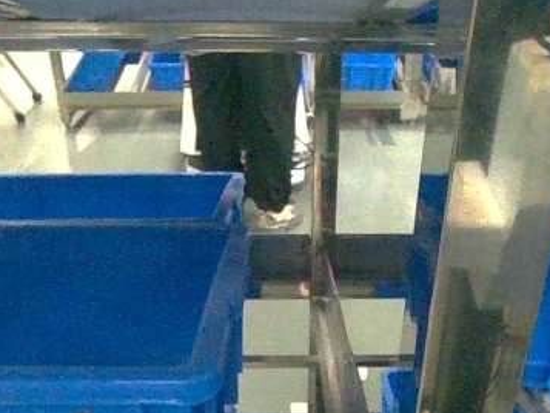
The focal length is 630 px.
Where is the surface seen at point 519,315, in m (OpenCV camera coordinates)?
(0.085, 0.038, 0.210)

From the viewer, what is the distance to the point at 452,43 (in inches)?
7.24

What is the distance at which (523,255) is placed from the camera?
201mm

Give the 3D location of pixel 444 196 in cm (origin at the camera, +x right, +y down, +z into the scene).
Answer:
(5.3, -0.3, 19.6)

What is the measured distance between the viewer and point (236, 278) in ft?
1.61

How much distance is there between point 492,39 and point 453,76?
0.02 meters

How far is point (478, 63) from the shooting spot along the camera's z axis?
17.5cm

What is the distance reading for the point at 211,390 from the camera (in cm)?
32.4

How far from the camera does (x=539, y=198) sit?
0.19 meters

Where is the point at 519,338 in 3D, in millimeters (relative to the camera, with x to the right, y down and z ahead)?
(87, 47, 214)

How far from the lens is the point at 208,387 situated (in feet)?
1.05

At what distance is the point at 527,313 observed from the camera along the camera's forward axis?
8.36 inches

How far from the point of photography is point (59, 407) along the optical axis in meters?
0.33
